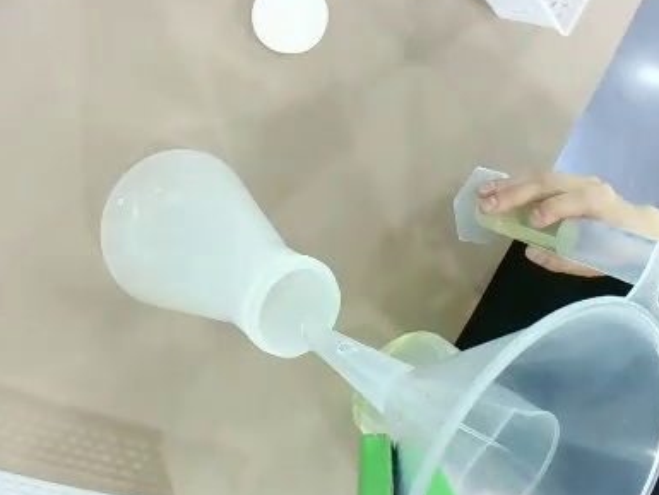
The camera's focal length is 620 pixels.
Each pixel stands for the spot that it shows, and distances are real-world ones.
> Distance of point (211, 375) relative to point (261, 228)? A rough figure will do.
19 cm.
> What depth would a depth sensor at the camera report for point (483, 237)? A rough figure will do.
58 cm.
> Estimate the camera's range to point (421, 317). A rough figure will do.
57 cm.
